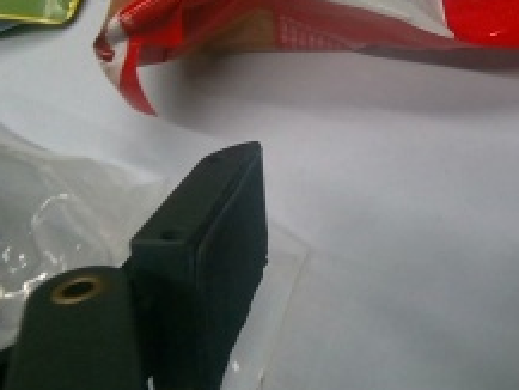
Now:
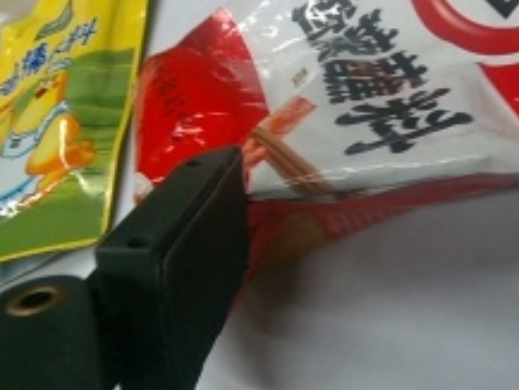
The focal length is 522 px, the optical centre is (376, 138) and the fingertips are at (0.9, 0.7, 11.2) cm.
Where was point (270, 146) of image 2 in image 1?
out of view
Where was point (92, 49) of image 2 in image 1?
out of view
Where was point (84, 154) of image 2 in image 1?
out of view
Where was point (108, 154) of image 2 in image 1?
out of view
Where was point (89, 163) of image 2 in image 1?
out of view
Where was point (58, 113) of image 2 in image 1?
out of view
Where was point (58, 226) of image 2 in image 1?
[24, 1]
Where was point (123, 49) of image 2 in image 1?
out of view
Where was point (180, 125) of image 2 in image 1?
out of view
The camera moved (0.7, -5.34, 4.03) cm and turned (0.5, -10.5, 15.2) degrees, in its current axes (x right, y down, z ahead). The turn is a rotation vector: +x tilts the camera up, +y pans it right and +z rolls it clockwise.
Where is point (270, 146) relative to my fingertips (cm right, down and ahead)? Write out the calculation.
Match in image 1: out of view, so can't triangulate
Depth ≈ 12.2 cm
Right of the camera = (x - centre x) · depth / focal length = (270 - 376) · 12.2 / 522 = -2.5 cm
Down from the camera = (y - centre y) · depth / focal length = (146 - 138) · 12.2 / 522 = 0.2 cm
From the fingertips = (right, down, depth) - fingertips = (-2.5, 0.2, 12.2) - (0.9, 0.7, 11.2) = (-3.4, -0.5, 1.0) cm
Between the fingers? maybe
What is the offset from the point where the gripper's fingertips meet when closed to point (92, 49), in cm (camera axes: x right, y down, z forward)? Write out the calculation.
Match in image 1: out of view, so can't triangulate
Depth ≈ 24.5 cm
Right of the camera ≈ -13.5 cm
Down from the camera ≈ -4.2 cm
From the fingertips = (right, down, depth) - fingertips = (-13.5, -4.2, 24.5) - (0.9, 0.7, 11.2) = (-14.4, -4.9, 13.3) cm
Between the fingers? no
